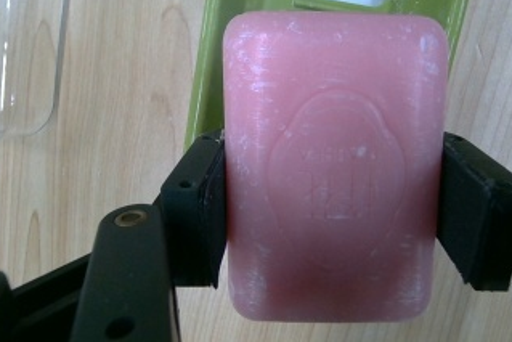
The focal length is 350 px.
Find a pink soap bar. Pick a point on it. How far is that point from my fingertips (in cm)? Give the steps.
Where the fingertips would meet: at (323, 155), depth ≈ 11.2 cm
Pink soap bar: at (336, 76), depth ≈ 7.3 cm
Forward = object depth - fingertip depth = 7.3 - 11.2 = -3.9 cm
Right of the fingertips ≈ -0.1 cm
Down from the fingertips ≈ -1.7 cm
Straight-line distance = √(forward² + right² + down²) = √((-3.9)² + (-0.1)² + (-1.7)²) = 4.3 cm
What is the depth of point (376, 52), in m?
0.07
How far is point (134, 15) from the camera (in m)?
0.17
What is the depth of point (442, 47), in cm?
7.3
